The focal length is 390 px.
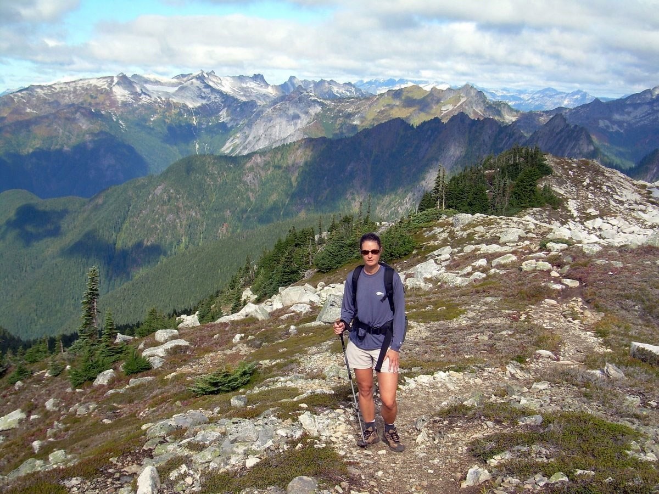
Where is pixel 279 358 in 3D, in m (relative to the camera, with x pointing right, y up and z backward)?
(-3.34, -7.48, -26.25)

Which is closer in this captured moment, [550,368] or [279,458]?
[279,458]

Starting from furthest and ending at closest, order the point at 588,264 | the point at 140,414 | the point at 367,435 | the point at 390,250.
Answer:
1. the point at 390,250
2. the point at 588,264
3. the point at 140,414
4. the point at 367,435

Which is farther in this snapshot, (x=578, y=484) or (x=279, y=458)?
(x=279, y=458)

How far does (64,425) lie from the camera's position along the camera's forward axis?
28.8 metres

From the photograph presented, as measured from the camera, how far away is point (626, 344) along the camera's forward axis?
18344 millimetres

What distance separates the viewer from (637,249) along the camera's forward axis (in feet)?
112

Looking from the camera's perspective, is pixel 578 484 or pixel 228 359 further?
pixel 228 359

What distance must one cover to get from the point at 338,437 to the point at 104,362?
38536 mm

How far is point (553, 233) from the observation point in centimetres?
4819

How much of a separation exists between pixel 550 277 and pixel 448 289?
9380 mm

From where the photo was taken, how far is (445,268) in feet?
153

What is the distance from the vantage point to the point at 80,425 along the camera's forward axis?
27.2 m

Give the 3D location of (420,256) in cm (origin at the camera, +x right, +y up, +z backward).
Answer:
(1536, -153, -6594)

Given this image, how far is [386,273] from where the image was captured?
33.5 ft

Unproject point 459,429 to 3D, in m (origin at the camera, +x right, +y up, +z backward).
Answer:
(3.88, -5.45, -11.64)

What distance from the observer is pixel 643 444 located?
9.26 m

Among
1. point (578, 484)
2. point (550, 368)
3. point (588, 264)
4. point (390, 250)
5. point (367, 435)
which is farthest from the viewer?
point (390, 250)

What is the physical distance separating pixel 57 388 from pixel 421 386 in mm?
44052

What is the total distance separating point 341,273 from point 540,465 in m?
68.5

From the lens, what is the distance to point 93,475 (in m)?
10.2

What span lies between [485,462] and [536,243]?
4100cm

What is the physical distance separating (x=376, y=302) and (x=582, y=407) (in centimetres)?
786
